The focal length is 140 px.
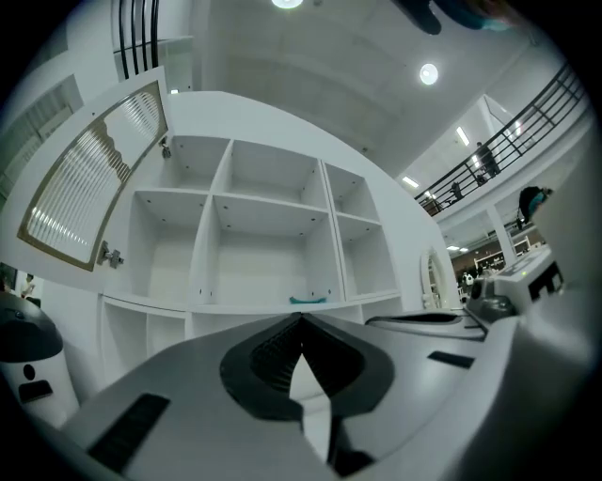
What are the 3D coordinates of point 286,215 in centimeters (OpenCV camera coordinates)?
(-4.8, -9.4, 50.6)

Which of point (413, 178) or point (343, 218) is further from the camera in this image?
point (413, 178)

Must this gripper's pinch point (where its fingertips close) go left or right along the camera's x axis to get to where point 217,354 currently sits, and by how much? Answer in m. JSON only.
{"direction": "left", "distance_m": 0.042}

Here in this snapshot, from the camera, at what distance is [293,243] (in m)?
0.677

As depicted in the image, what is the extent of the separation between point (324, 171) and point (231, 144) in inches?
16.23

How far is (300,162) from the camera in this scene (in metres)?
0.642

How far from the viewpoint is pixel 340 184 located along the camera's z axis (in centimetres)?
75.8

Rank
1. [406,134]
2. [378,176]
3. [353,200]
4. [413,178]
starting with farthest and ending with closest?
[413,178]
[406,134]
[378,176]
[353,200]

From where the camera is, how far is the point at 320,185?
22.80 inches

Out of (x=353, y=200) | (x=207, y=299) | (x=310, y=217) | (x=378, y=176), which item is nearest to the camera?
(x=207, y=299)

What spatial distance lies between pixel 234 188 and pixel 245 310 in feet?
2.015

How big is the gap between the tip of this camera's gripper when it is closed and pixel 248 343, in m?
0.061

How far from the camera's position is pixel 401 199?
4.581 feet

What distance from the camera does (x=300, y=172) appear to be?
695mm

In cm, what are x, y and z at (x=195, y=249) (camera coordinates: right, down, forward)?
(-25.7, 2.0, 30.4)

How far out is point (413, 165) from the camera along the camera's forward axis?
3.726m

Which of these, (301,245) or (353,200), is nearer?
(301,245)

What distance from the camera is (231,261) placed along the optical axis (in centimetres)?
54.4

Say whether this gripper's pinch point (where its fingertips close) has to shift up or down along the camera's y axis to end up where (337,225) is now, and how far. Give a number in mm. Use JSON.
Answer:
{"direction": "up", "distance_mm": 109}

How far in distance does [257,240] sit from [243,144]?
16.94 inches

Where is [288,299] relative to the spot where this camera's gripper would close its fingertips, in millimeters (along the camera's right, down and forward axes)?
(-56, 189, 460)

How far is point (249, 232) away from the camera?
0.605 meters

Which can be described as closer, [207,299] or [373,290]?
[207,299]

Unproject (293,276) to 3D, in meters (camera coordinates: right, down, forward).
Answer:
(-0.030, 0.156, 0.615)

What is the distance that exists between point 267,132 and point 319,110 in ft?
11.217

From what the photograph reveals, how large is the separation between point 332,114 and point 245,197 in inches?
175.23

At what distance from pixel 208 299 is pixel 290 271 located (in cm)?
34.5
